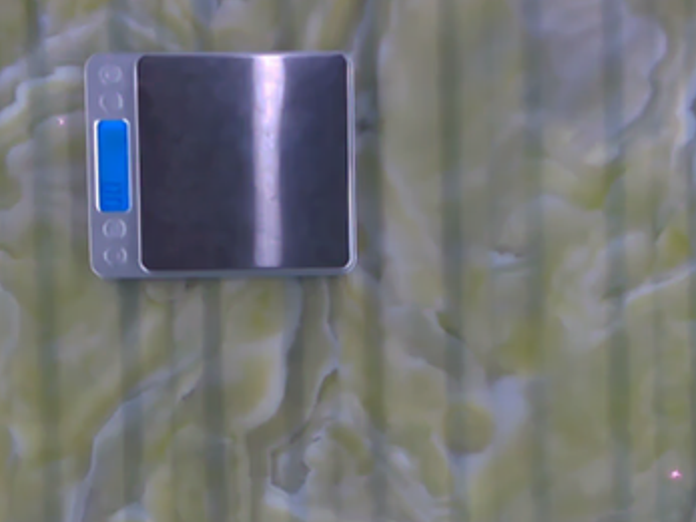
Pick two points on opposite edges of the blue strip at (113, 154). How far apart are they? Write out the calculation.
True size ≈ 4.3 cm
Edge pixels: (113, 121), (113, 211)
Apparent size = 211 − 121 = 90 px
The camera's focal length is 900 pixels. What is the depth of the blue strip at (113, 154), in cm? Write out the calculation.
Depth = focal length × true size ÷ apparent size = 900 × 4.3 ÷ 90 = 43.0 cm
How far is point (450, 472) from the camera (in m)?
0.45
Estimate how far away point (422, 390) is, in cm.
44.8
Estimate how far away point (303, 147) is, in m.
0.43
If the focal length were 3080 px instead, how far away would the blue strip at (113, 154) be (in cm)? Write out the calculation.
Depth = focal length × true size ÷ apparent size = 3080 × 4.3 ÷ 90 = 147.2 cm
